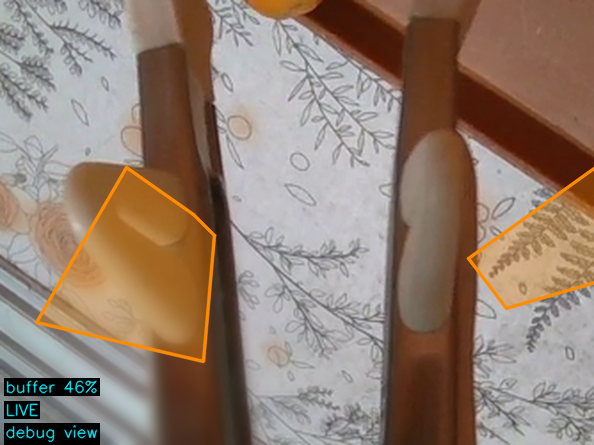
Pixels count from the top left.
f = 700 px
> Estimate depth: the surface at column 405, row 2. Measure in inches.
7.0
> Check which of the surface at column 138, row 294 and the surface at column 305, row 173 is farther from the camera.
surface at column 305, row 173
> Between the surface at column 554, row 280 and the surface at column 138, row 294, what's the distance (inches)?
5.9
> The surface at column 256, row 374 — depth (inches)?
10.5
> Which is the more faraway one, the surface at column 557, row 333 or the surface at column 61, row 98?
surface at column 61, row 98
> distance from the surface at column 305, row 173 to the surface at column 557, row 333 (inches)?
3.6
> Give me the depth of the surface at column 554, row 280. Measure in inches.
7.8
